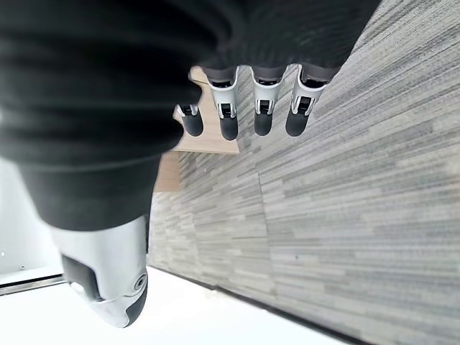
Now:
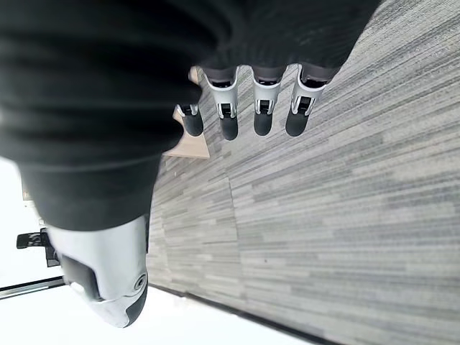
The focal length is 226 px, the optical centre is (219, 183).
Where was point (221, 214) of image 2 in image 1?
[250, 210]
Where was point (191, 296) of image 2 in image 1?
[221, 290]
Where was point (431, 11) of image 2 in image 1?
out of view
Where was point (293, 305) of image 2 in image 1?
[327, 304]
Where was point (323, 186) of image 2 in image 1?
[362, 180]
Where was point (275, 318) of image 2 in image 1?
[307, 316]
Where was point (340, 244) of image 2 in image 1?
[381, 241]
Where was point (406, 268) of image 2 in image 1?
[457, 269]
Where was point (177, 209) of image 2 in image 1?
[206, 204]
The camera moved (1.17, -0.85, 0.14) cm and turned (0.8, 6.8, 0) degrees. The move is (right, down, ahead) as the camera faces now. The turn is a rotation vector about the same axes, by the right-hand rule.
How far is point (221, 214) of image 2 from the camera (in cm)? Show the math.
Match in image 1: (250, 210)
Lens distortion: small
Without the rotation = (250, 210) rotated by (-0.8, -6.8, 0) degrees = (223, 213)
Shift in x = 223 − 221 = 2 px, too small to triangulate
Depth by eye ≈ 114.5 cm
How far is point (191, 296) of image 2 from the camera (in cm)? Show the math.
Match in image 1: (221, 290)
Lens distortion: small
Without the rotation = (221, 290) rotated by (-0.8, -6.8, 0) degrees = (194, 295)
Shift in x = 194 − 191 = 3 px, too small to triangulate
Depth by eye ≈ 141.5 cm
